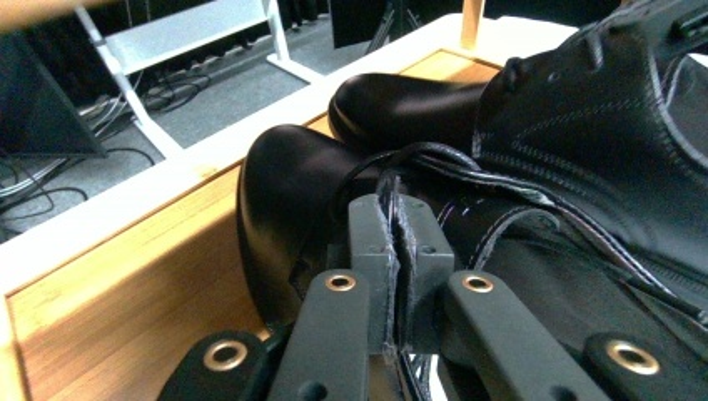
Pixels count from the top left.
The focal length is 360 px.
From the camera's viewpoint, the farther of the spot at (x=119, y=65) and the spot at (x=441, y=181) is the spot at (x=119, y=65).
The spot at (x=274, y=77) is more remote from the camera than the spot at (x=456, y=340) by 1.861 m.
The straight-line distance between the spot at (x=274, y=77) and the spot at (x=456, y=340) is 2.032 m.
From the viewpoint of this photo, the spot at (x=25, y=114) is 1.343 m away.
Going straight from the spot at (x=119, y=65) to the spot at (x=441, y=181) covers 1.791 m.
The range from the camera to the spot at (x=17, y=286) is 0.236 m.
